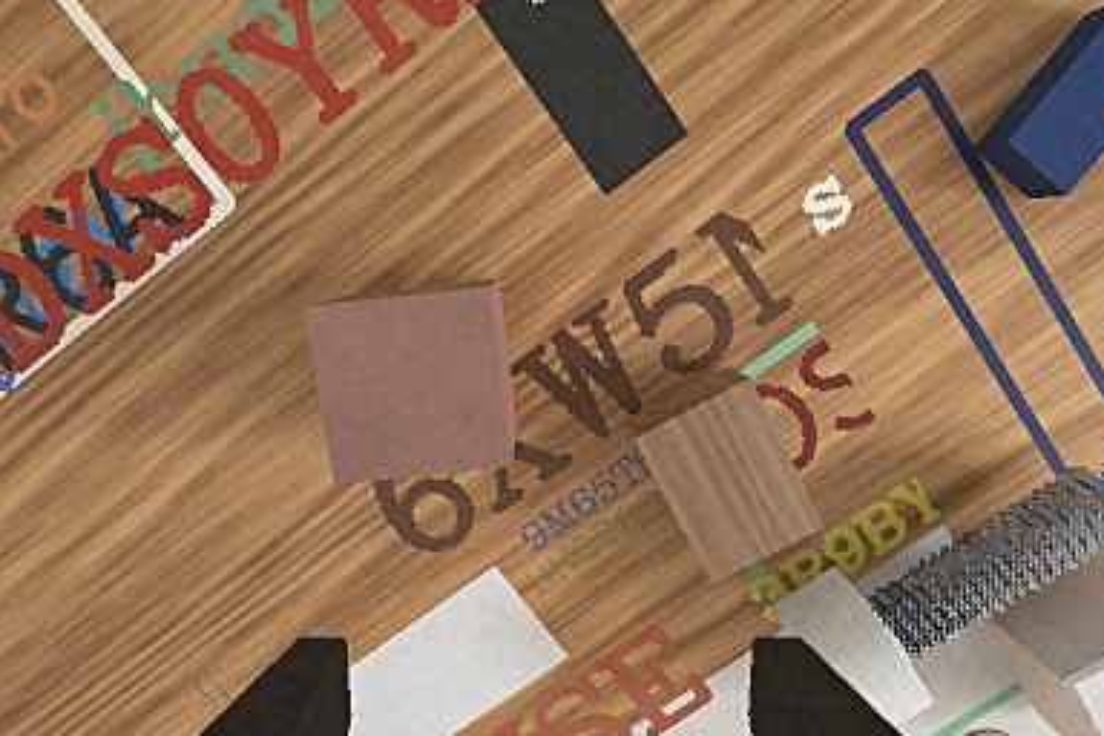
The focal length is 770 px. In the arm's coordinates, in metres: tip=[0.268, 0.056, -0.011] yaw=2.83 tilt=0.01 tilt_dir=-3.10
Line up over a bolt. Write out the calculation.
Bolt: pixel (953, 587)
Spot straight below the gripper: (545, 498)
Gap right in the image ~ 0.097 m
Gap up in the image ~ -0.014 m
Image right, in the arm's axes = (cos(yaw), sin(yaw)) = (cos(2.83), sin(2.83)) = (-0.952, 0.307)
Image up, in the arm's axes = (-sin(yaw), cos(yaw)) = (-0.307, -0.952)
Move = gap right * image right + gap up * image up = 0.097 * (-0.952, 0.307) + (-0.014) * (-0.307, -0.952) = (-0.088, 0.043) m
Goal = tip + move = (0.268, 0.056) + (-0.088, 0.043) = (0.180, 0.099) m
Length of the move = sqrt((-0.088)**2 + 0.043**2) = 0.098 m
Lined up before the move (within 0.02 m)? 0.098 >= 0.02, so no
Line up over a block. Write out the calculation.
Block: pixel (725, 472)
Spot straight below the gripper: (545, 498)
Gap right in the image ~ 0.043 m
Gap up in the image ~ 0.012 m
Image right, in the arm's axes = (cos(yaw), sin(yaw)) = (cos(2.83), sin(2.83)) = (-0.952, 0.307)
Image up, in the arm's axes = (-sin(yaw), cos(yaw)) = (-0.307, -0.952)
Move = gap right * image right + gap up * image up = 0.043 * (-0.952, 0.307) + 0.012 * (-0.307, -0.952) = (-0.045, 0.002) m
Goal = tip + move = (0.268, 0.056) + (-0.045, 0.002) = (0.223, 0.058) m
Length of the move = sqrt((-0.045)**2 + 0.002**2) = 0.045 m
Lined up before the move (within 0.02 m)? 0.045 >= 0.02, so no
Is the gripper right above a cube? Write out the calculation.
Cube: pixel (412, 380)
Spot straight below the gripper: (545, 498)
Gap right in the image ~ -0.027 m
Gap up in the image ~ 0.038 m
Image right, in the arm's axes = (cos(yaw), sin(yaw)) = (cos(2.83), sin(2.83)) = (-0.952, 0.307)
Image up, in the arm's axes = (-sin(yaw), cos(yaw)) = (-0.307, -0.952)
Move = gap right * image right + gap up * image up = -0.027 * (-0.952, 0.307) + 0.038 * (-0.307, -0.952) = (0.014, -0.044) m
Goal = tip + move = (0.268, 0.056) + (0.014, -0.044) = (0.282, 0.012) m
Length of the move = sqrt(0.014**2 + (-0.044)**2) = 0.046 m
Lined up (within 0.02 m)? 0.046 >= 0.02, so no
